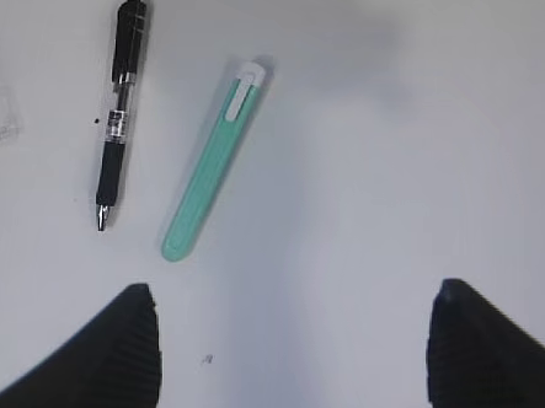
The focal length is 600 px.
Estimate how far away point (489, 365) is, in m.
0.09
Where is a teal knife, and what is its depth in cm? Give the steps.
Pixel: (213, 165)
Endpoints: (171, 261), (257, 64)
Span in pixels = √((257 − 171)² + (261 − 64)²) = 215 px
Real span ≈ 12.7 cm
Distance = focal length × real span ÷ span in pixels = 600 × 12.7 ÷ 215 = 35.4 cm
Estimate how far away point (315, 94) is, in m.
0.36
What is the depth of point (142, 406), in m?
0.11
